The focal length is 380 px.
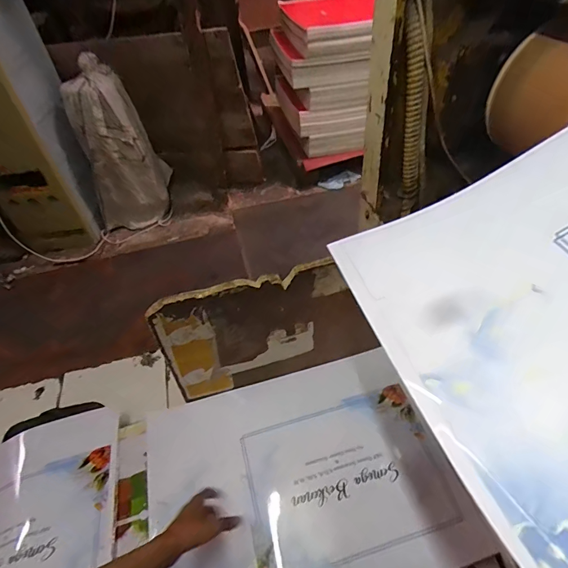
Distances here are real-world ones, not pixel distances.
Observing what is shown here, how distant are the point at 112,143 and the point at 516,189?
124.1cm

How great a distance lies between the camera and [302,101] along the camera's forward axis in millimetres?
1490

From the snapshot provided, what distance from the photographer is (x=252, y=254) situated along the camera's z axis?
1.711 meters

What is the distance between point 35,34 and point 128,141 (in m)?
0.756

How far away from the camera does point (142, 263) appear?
146.1cm

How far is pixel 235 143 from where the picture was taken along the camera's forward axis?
1582 mm

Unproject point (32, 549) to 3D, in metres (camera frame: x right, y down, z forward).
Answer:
(-0.474, 0.500, 0.716)

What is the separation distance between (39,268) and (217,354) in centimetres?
102.8

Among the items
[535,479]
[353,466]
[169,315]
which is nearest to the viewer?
[535,479]

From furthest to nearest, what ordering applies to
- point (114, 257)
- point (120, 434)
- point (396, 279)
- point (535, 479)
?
1. point (114, 257)
2. point (120, 434)
3. point (396, 279)
4. point (535, 479)

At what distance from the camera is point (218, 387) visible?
89.0 cm

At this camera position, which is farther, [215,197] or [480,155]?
[215,197]

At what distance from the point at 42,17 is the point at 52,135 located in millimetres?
533

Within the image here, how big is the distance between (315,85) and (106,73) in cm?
73.4

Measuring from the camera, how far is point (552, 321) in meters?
0.333

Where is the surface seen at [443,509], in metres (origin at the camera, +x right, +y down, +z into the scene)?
(0.293, 0.414, 0.699)

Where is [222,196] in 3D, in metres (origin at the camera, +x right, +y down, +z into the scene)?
(-0.267, -0.383, 1.662)

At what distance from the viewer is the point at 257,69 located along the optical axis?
2.291 meters

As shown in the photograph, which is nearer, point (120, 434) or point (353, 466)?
point (353, 466)

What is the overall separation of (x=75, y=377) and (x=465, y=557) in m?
1.025

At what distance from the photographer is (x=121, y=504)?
2.500 ft

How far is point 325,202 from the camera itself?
1669 millimetres
